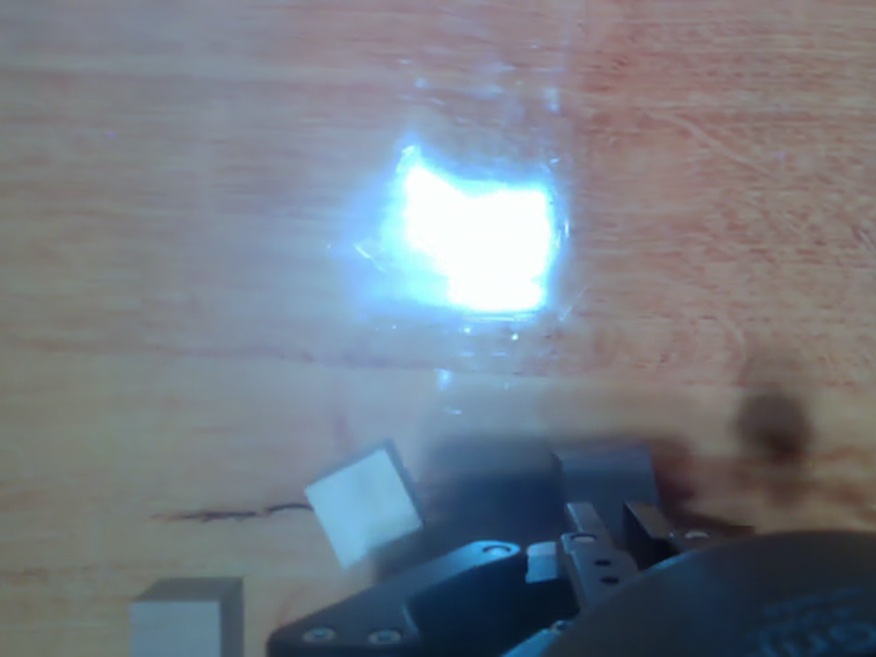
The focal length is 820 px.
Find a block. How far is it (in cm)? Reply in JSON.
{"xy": [188, 610], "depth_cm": 27.2}
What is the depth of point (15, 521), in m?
0.301
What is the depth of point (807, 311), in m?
0.307
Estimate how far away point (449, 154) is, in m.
0.305
